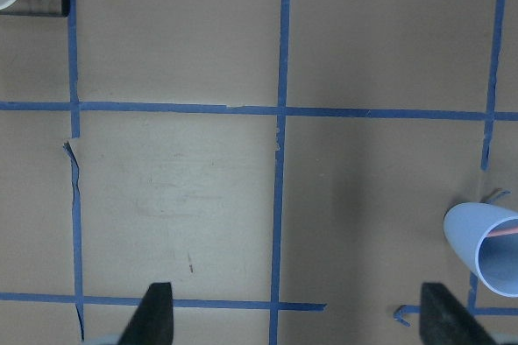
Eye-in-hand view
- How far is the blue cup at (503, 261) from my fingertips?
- 37.7 centimeters away.
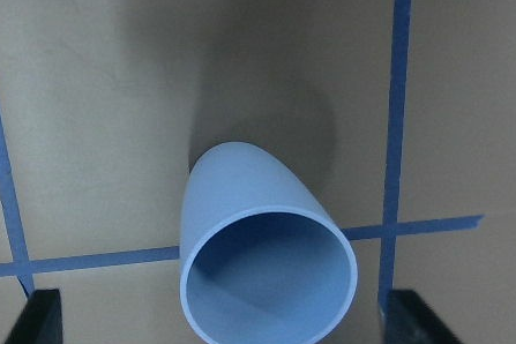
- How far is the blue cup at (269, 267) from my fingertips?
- 12.0 centimeters away.
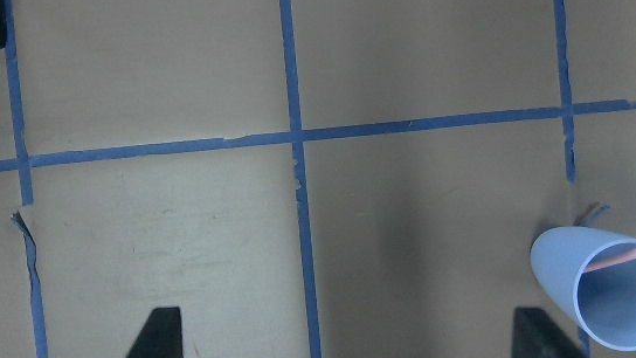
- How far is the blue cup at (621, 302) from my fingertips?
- 37.3 centimeters away.
